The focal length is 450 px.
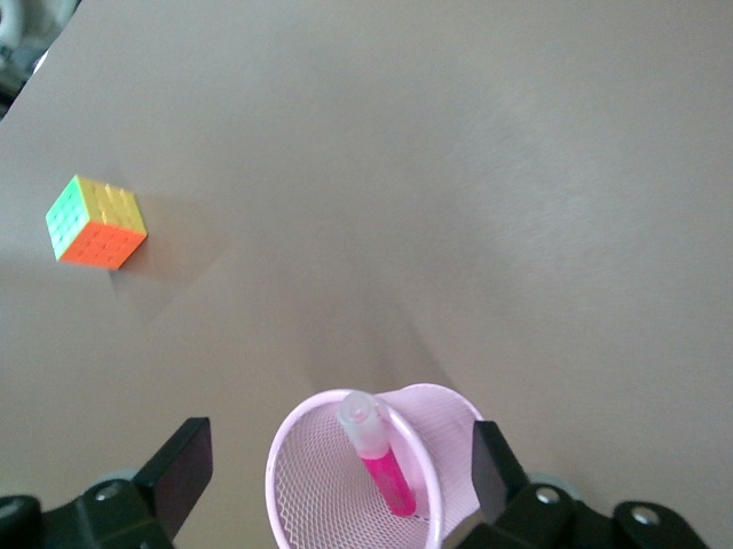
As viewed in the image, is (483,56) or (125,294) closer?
(483,56)

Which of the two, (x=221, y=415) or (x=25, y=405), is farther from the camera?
(x=25, y=405)

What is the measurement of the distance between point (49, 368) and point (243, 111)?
0.374 m

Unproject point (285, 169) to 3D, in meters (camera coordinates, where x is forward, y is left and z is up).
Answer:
(0.361, 0.068, 0.089)

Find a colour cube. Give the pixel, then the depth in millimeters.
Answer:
(96,222), 401 millimeters

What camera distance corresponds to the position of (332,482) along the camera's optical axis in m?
0.248

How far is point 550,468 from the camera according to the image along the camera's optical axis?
23.8 cm

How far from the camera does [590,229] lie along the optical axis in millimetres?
243

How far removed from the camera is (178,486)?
0.409 ft

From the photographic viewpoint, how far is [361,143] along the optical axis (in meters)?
0.327

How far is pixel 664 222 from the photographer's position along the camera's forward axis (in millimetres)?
226

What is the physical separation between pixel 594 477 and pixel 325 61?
341 mm

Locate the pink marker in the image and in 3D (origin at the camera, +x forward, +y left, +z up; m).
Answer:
[386,469], at (0.211, -0.008, -0.091)

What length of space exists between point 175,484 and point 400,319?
18.8 centimetres

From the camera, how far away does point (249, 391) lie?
0.351m

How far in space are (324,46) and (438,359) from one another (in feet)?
0.867

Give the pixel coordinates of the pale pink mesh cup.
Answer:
[309, 480]

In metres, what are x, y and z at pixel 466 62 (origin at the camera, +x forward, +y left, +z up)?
(0.293, -0.064, 0.144)

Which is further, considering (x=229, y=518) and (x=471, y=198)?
(x=229, y=518)

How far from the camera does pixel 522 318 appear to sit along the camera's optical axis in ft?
0.836
